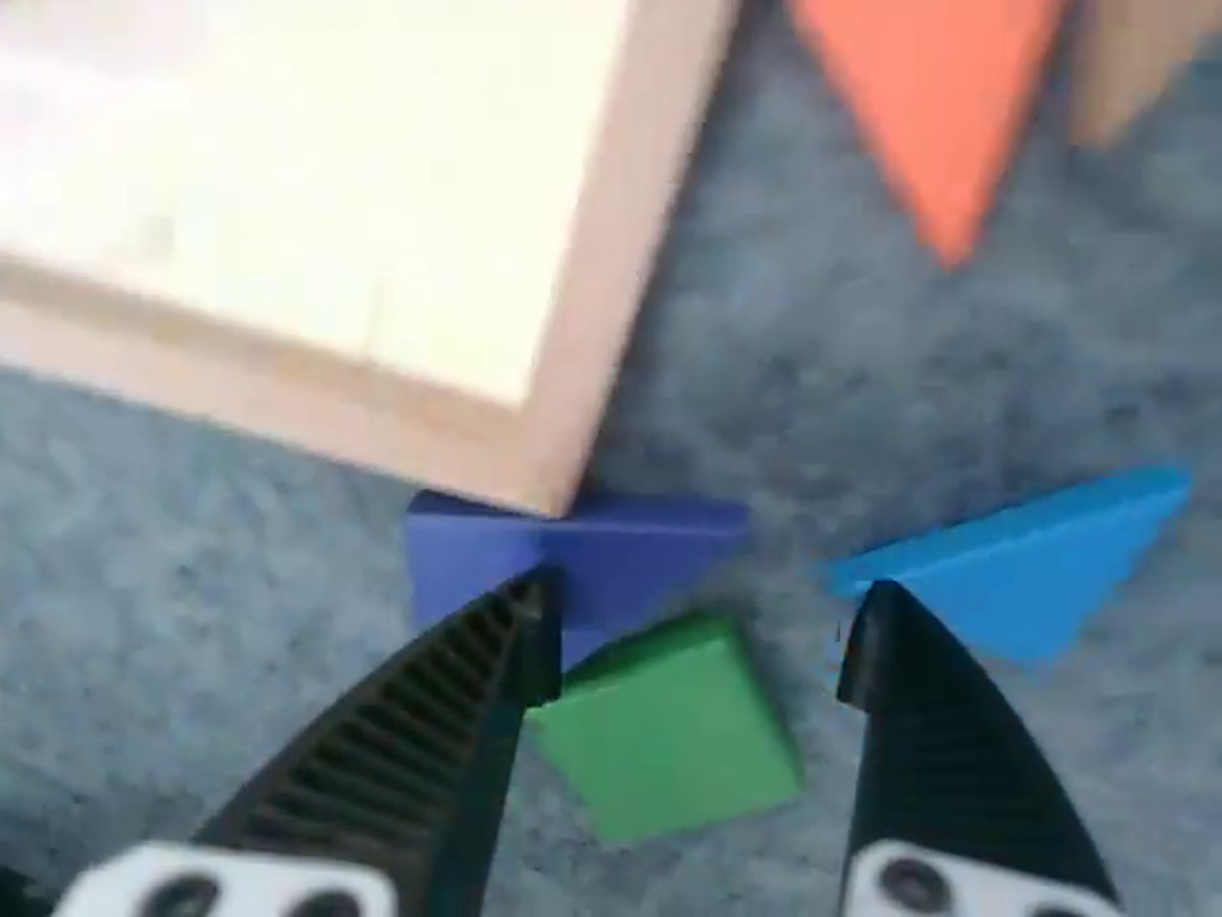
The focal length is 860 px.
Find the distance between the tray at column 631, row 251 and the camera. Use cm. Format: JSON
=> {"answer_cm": 9.9}
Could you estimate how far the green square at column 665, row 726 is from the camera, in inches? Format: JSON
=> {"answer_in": 5.4}
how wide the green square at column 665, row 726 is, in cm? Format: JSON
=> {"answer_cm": 3.6}
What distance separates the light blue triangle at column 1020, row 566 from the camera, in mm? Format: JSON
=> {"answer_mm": 121}
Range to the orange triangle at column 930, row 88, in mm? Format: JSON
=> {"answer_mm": 91}
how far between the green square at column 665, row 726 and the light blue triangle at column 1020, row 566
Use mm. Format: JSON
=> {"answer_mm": 58}
